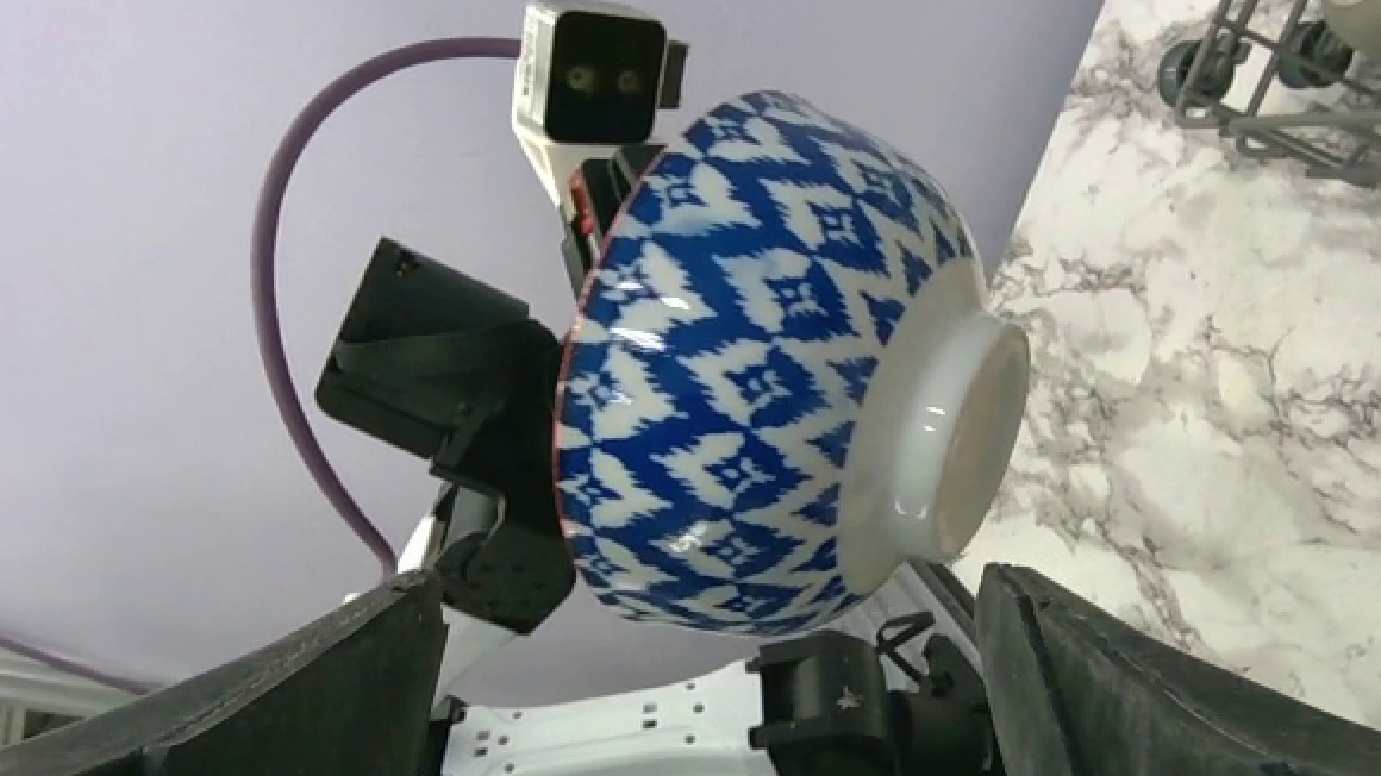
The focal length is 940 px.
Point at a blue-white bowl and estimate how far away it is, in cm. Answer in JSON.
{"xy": [796, 386], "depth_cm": 15.1}
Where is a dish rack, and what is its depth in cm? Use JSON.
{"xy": [1265, 79], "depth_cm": 40.7}
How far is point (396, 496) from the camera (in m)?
0.73
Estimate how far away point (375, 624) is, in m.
0.12
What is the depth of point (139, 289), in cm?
64.8
